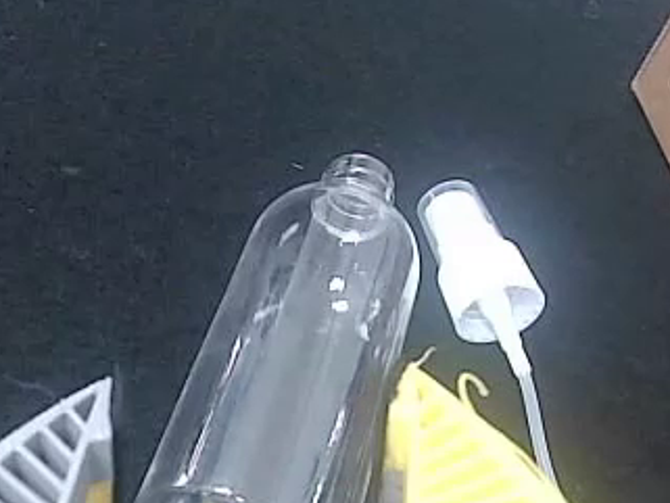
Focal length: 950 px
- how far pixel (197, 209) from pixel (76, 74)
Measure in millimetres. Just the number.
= 69
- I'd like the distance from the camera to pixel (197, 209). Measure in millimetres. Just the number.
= 276
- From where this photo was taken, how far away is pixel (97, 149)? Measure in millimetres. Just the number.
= 284
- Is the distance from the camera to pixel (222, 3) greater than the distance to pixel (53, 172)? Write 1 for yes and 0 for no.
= 1
